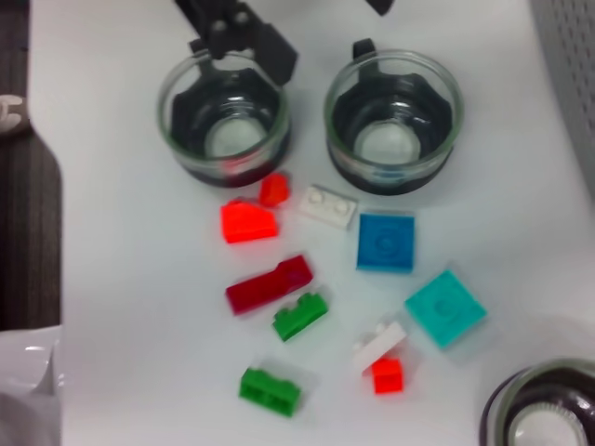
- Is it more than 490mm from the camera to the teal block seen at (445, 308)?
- No
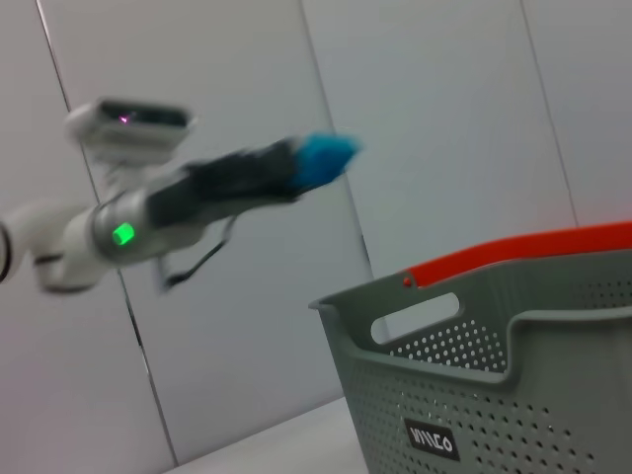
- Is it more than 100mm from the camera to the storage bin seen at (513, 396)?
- Yes
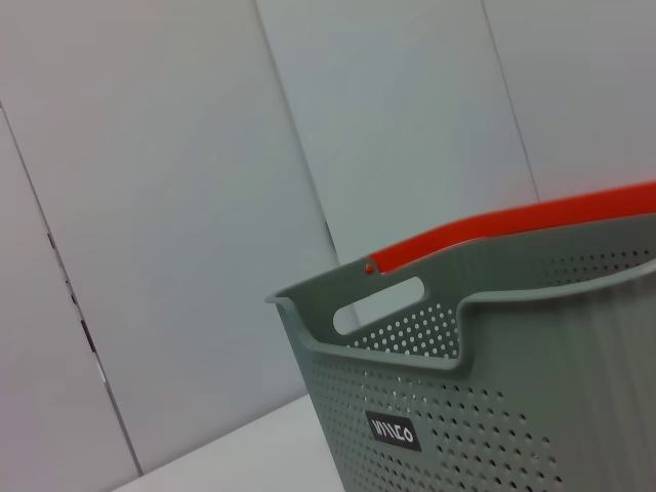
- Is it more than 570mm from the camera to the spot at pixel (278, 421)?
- Yes
